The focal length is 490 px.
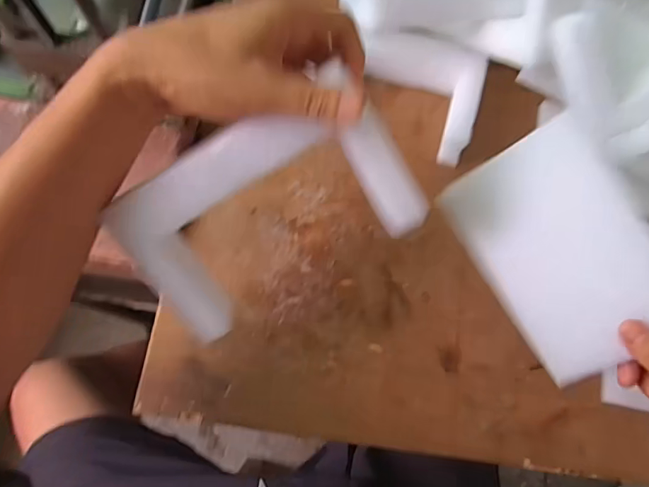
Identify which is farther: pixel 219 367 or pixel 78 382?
pixel 78 382

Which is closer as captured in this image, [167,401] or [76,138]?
[76,138]

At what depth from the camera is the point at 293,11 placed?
0.27 metres

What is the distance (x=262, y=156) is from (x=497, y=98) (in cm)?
31.8

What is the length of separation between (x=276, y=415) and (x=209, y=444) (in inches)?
33.37

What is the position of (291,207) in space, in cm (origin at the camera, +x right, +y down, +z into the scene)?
(-3.3, -3.6, 48.9)

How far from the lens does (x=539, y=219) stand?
1.145ft

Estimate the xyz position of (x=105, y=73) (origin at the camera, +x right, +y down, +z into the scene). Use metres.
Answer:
(-0.112, -0.087, 0.254)

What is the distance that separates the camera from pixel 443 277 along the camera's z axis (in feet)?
1.52

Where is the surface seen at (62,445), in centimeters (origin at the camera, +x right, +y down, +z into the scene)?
(-30.4, 23.5, 57.6)

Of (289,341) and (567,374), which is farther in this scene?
(289,341)

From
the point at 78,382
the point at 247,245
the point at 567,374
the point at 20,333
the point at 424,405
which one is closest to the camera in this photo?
the point at 20,333

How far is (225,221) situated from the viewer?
0.48 m

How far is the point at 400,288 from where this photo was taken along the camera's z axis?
46.1cm

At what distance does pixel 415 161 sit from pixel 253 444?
90.7 centimetres

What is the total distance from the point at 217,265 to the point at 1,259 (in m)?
0.21

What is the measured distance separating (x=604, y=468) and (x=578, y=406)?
0.05 m

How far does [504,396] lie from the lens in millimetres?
430

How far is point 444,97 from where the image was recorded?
1.697 feet

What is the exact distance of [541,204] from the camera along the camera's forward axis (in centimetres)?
34.7

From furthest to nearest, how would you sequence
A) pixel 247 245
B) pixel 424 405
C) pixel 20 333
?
pixel 247 245, pixel 424 405, pixel 20 333

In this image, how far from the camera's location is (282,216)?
0.49 metres

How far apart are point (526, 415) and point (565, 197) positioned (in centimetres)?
20.5
